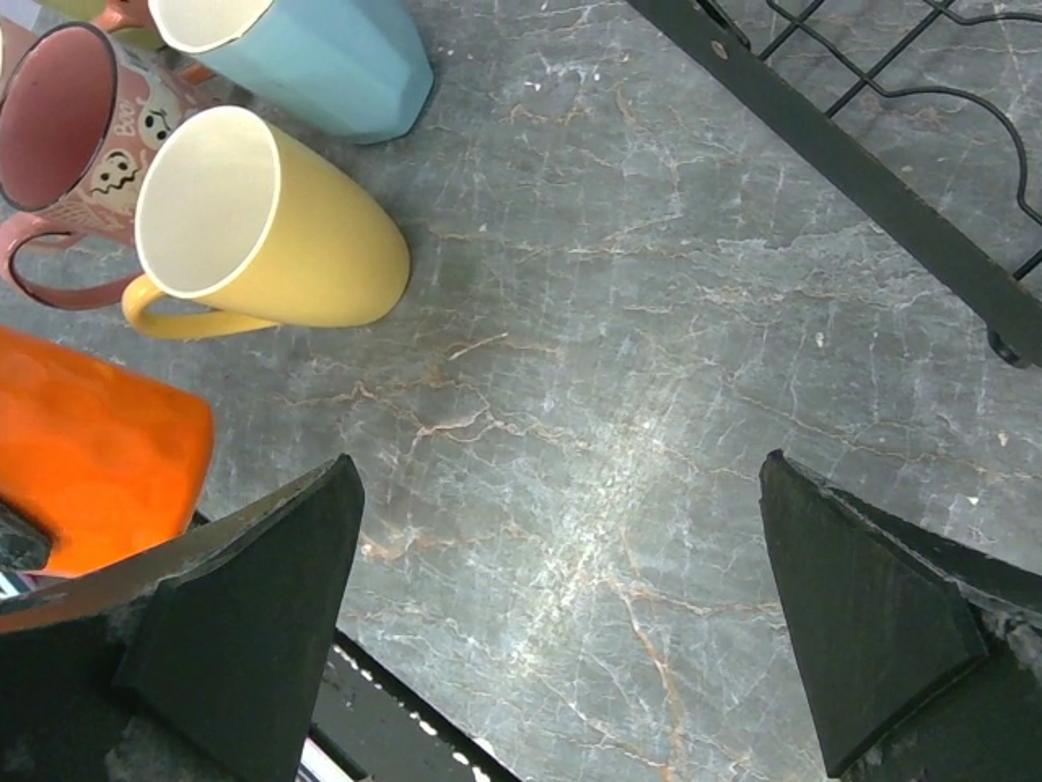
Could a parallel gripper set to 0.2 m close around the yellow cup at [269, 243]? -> yes
